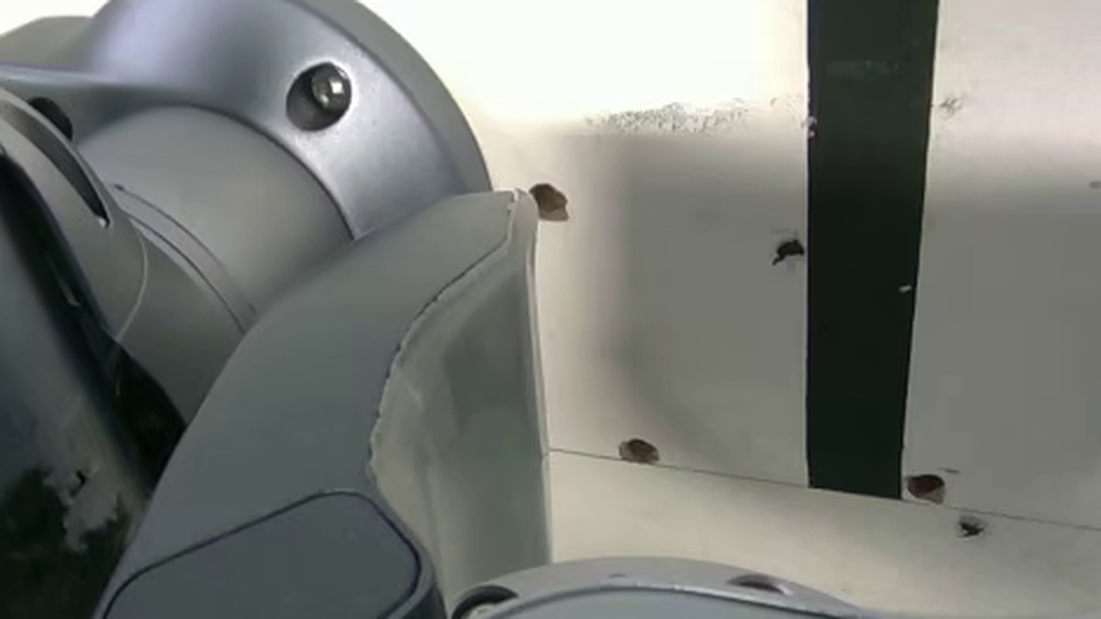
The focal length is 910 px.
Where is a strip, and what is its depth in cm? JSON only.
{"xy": [871, 119], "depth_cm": 15.6}
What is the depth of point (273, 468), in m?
0.077
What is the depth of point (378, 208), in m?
0.181
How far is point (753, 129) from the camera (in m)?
0.165
